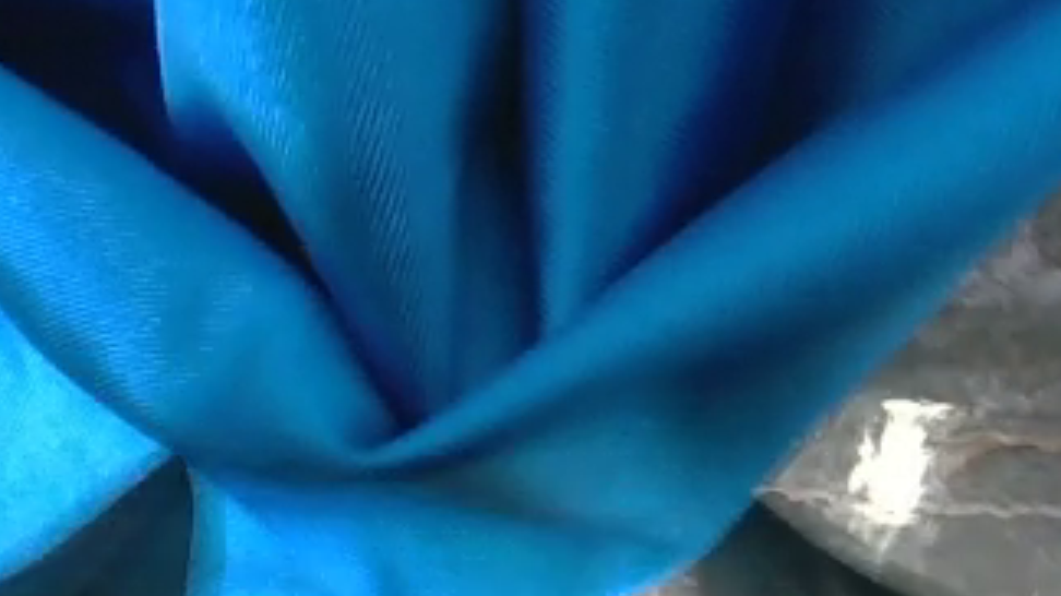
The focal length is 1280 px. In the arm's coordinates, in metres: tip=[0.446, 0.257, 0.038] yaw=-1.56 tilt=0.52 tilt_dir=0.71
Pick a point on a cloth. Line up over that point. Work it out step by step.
Cloth: at (391, 21)
Spot straight below the gripper: (439, 480)
Error right in the picture ≈ 0.004 m
Error up in the picture ≈ 0.059 m
Picture right, in the arm's axes = (cos(yaw), sin(yaw)) = (cos(-1.56), sin(-1.56)) = (0.011, -1.000)
Picture up, in the arm's axes = (-sin(yaw), cos(yaw)) = (1.000, 0.011)
Move = error right · picture right + error up · picture up = 0.004 · (0.011, -1.000) + 0.059 · (1.000, 0.011) = (0.059, -0.003) m
Target = tip + move = (0.446, 0.257) + (0.059, -0.003) = (0.505, 0.254) m
Distance to move = √(0.059² + (-0.003)²) = 0.059 m
Already lined up (within 0.02 m)? 0.059 ≥ 0.02, so no
